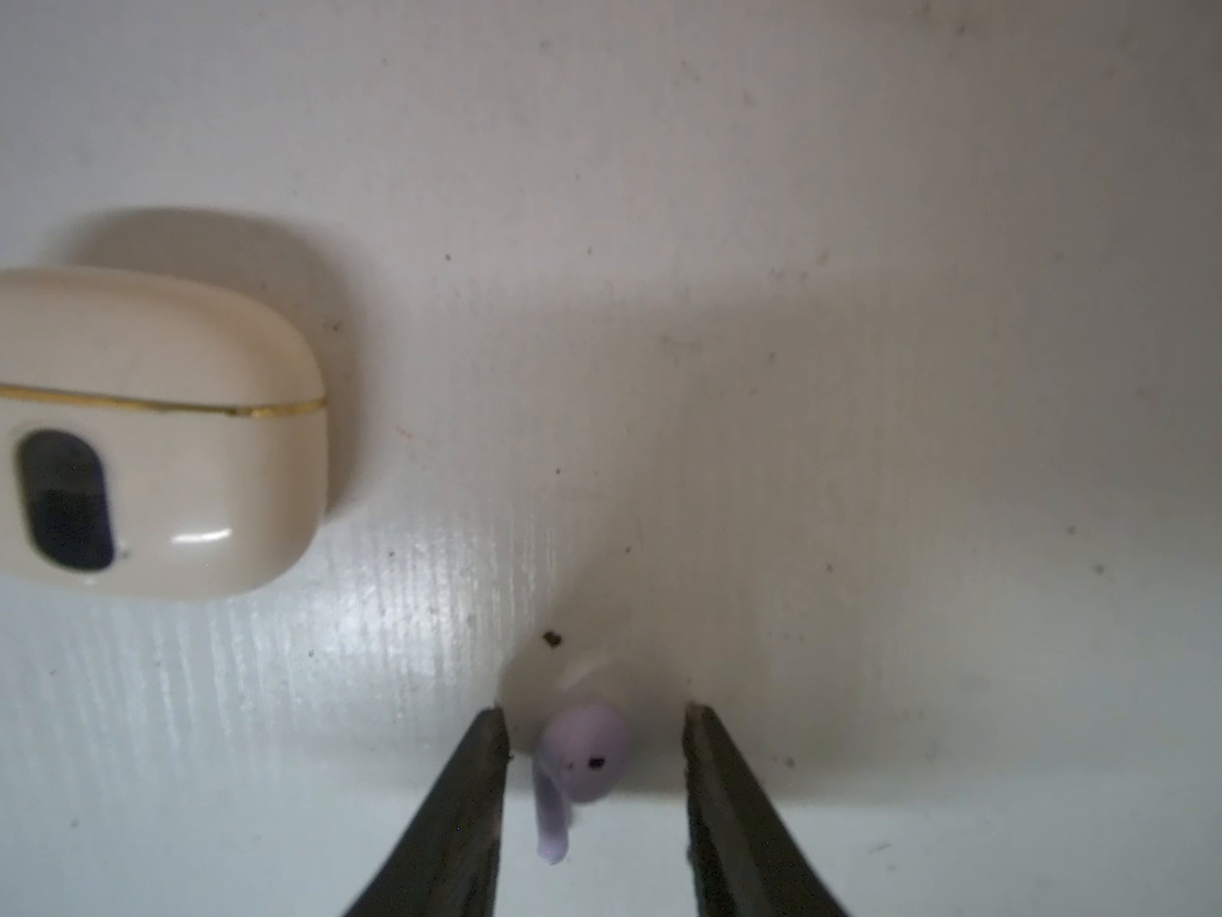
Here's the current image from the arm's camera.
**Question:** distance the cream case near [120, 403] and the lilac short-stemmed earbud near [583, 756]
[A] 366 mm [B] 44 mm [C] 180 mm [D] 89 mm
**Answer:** [D]

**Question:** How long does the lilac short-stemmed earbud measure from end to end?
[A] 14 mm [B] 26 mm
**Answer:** [B]

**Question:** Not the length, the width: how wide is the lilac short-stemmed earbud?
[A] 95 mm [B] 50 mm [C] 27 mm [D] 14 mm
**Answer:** [D]

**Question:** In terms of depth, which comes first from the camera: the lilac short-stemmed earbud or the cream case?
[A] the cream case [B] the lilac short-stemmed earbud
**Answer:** [A]

